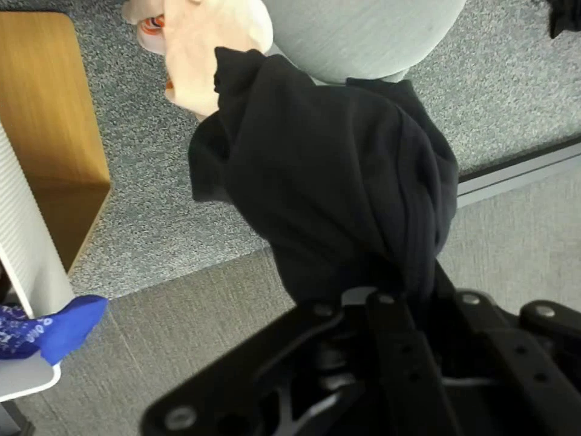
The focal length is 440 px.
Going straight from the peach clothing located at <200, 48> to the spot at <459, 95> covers 118.7cm.
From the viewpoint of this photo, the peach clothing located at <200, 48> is 43.7cm away.
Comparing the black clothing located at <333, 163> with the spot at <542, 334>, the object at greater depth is the black clothing located at <333, 163>.
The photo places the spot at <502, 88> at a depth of 143.3cm.
